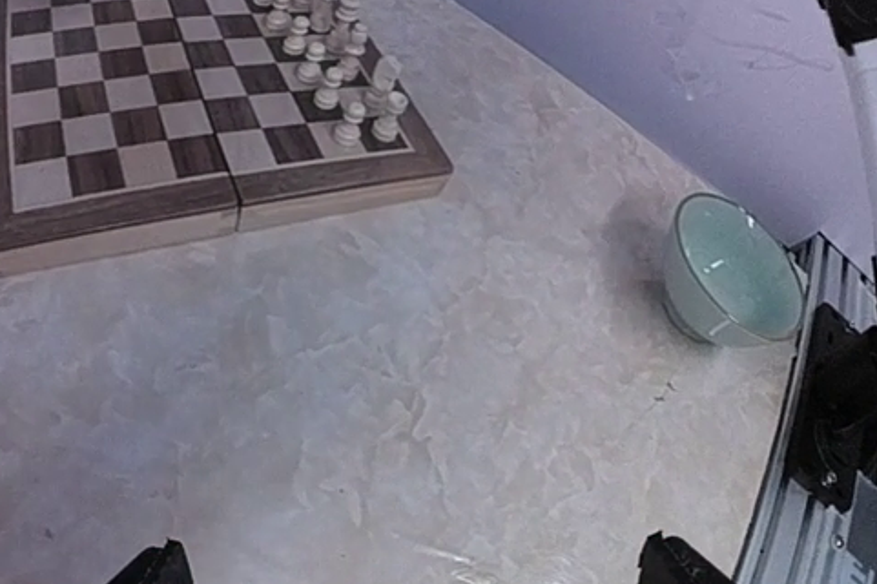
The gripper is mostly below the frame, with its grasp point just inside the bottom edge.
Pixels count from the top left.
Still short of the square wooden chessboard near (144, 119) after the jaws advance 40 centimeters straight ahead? no
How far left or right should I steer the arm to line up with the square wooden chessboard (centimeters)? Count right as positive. -15.2
